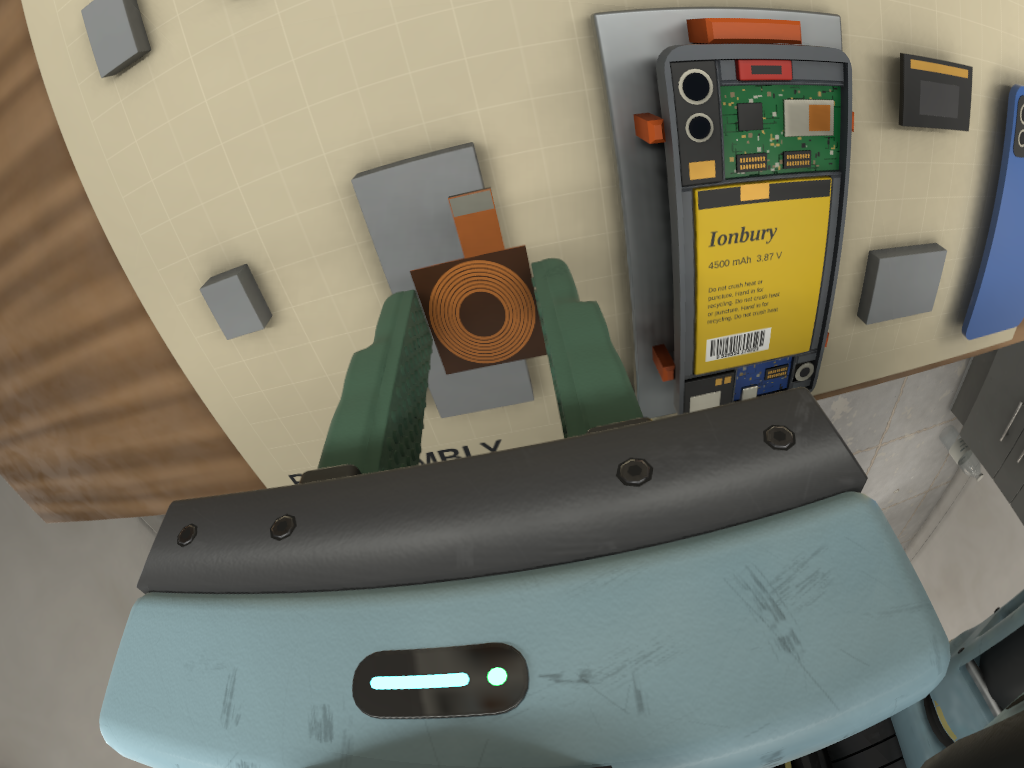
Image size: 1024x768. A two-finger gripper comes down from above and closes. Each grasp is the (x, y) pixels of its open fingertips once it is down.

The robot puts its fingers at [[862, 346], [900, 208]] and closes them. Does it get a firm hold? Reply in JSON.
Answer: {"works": true}

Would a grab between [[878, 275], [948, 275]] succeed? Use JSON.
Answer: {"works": false, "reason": "finger_hits_object"}

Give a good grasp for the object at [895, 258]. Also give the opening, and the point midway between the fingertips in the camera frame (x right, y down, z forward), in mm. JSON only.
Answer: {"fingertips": [[888, 327], [910, 227]], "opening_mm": 63, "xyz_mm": [211, -57, 203]}

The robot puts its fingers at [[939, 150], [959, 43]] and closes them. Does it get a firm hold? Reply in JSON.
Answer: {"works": true}

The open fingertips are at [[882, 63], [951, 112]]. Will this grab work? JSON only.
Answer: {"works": false, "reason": "finger_hits_object"}

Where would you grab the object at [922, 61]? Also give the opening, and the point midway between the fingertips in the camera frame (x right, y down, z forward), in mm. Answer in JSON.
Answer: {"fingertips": [[921, 144], [925, 33]], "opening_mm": 56, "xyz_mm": [191, -136, 138]}

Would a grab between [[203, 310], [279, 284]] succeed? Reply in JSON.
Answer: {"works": true}

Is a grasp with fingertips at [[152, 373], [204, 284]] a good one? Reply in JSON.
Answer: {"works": false, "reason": "finger_hits_object"}

